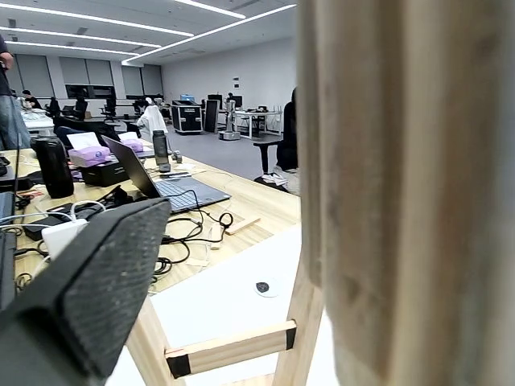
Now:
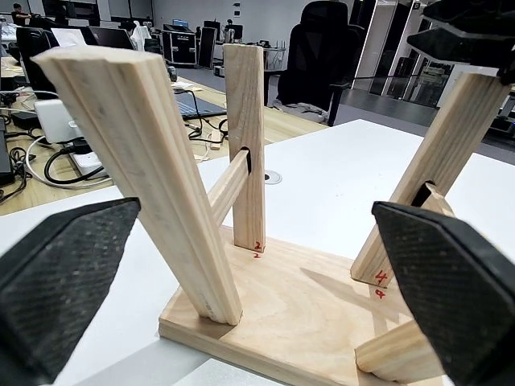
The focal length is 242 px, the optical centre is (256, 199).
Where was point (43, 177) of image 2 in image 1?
hidden
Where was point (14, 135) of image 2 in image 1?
[23, 252]
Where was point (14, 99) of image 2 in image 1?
[29, 202]
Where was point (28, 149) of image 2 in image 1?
[34, 272]
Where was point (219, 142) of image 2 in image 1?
[219, 241]
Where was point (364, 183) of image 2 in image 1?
hidden
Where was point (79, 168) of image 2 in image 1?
hidden
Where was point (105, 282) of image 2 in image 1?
on the gripper
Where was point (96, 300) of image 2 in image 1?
on the gripper
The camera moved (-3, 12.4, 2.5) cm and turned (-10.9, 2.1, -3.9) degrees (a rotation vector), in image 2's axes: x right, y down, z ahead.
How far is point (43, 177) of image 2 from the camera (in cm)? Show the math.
Match in image 1: hidden, so can't triangulate
Depth ≈ 41.0 cm
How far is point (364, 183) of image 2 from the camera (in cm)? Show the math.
Match in image 1: hidden, so can't triangulate
Depth ≈ 50.2 cm
